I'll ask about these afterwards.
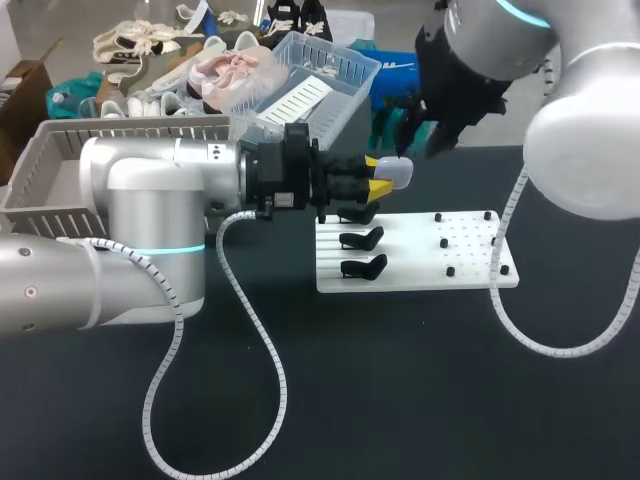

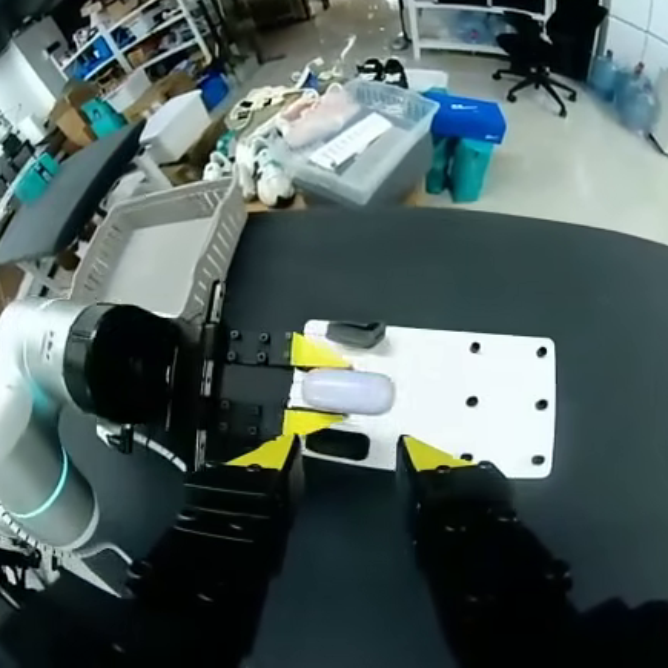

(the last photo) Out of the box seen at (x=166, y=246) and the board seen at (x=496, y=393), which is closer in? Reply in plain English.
That would be the board.

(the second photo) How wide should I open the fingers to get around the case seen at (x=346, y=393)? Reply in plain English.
roughly 2.2 centimetres

